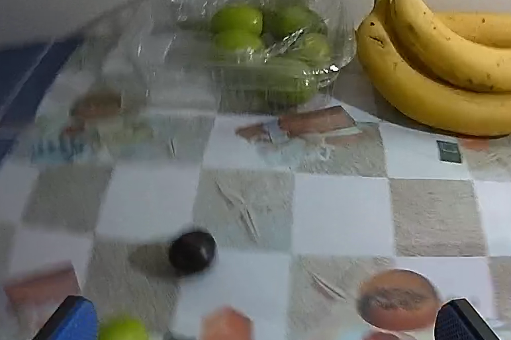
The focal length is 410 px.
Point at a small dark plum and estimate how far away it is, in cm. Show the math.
Pixel: (191, 253)
Endpoints: (170, 263), (214, 241)
Span in pixels = √((214 - 170)² + (263 - 241)²) = 49 px
Real span ≈ 3.0 cm
Distance = focal length × real span / span in pixels = 410 × 3.0 / 49 = 25.1 cm
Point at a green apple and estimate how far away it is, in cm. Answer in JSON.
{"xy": [239, 17], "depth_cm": 36.6}
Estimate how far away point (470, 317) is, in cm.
9.1
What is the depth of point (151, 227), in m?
0.267
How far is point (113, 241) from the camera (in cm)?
26.1
